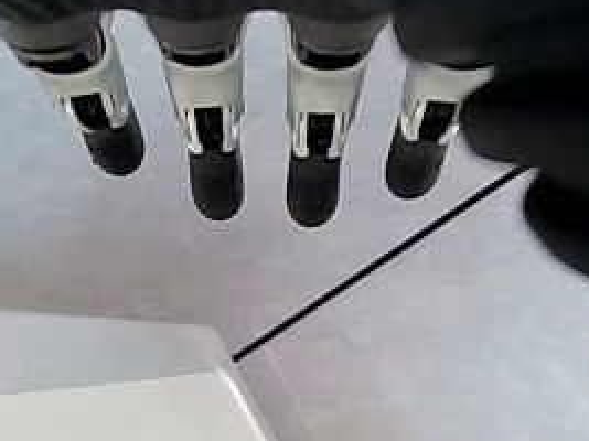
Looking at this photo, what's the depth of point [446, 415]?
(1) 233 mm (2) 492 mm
(2)
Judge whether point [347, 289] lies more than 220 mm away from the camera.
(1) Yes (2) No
(1)
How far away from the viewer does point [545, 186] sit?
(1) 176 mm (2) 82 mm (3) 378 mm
(2)
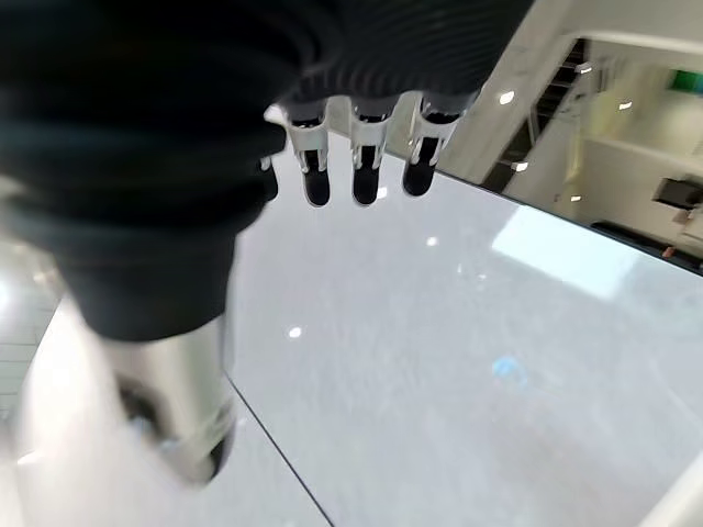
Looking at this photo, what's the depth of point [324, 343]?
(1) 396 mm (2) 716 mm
(2)
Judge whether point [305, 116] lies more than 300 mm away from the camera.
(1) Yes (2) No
(2)
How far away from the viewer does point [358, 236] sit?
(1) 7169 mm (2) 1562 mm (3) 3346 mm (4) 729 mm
(4)
